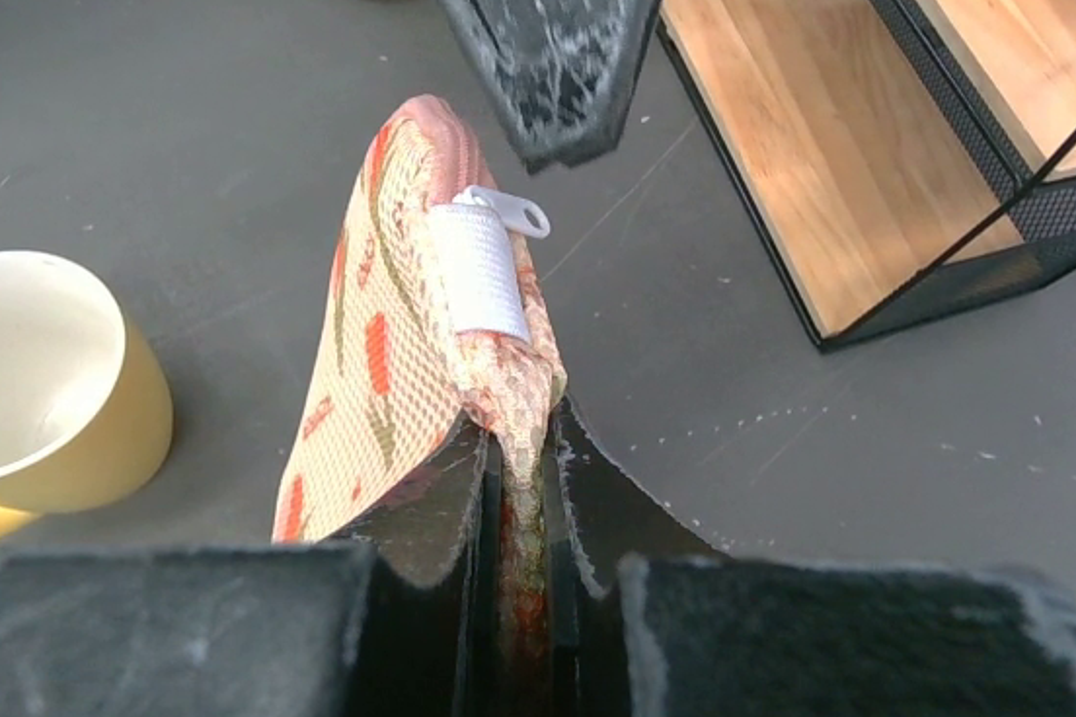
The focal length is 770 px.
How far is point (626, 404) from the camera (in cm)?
38.3
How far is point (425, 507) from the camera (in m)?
0.088
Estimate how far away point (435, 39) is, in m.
0.465
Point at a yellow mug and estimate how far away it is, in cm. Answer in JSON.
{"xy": [47, 396], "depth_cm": 31.5}
